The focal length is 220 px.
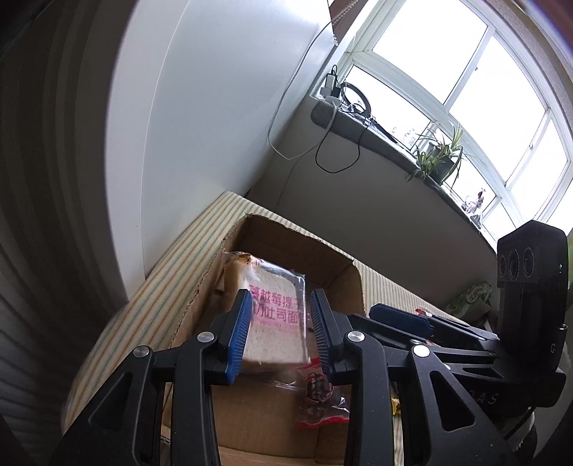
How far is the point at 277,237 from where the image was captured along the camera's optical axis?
288 mm

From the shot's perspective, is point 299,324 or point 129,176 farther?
point 299,324

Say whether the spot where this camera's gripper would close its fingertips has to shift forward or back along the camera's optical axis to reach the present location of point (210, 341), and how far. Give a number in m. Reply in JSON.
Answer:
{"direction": "back", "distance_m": 0.054}

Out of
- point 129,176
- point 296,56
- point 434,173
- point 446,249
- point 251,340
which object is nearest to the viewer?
point 129,176

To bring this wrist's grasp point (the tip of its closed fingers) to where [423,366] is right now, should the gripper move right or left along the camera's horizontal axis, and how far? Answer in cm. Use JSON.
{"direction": "right", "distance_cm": 4.9}

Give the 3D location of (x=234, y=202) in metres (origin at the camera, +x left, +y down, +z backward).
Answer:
(0.084, -0.061, -0.376)

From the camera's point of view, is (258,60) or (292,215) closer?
(258,60)

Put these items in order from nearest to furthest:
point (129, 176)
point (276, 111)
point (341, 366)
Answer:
point (341, 366) → point (129, 176) → point (276, 111)

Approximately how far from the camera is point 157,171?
0.504 ft

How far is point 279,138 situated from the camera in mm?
628

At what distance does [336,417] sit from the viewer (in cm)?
14.7

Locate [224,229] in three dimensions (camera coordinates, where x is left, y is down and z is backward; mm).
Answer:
(89, -13, -327)

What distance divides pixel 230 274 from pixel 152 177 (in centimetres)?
11.4

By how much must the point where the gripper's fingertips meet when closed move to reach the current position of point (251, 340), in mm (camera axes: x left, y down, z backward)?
(26, 52, -42)

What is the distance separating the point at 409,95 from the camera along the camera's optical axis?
101.3cm

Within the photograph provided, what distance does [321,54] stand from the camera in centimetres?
41.3

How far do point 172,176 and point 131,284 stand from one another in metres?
0.11

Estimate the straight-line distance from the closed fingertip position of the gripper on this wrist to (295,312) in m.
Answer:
0.10

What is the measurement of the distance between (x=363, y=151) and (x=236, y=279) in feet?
2.04

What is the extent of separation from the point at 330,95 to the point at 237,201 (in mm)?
577

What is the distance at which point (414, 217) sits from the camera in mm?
710

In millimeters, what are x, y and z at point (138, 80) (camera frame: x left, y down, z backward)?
(72, -78, -71)

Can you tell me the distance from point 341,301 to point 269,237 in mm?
129

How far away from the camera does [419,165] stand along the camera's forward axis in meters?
0.60

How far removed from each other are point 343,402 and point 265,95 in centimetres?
40.6

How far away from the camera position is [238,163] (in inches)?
15.31
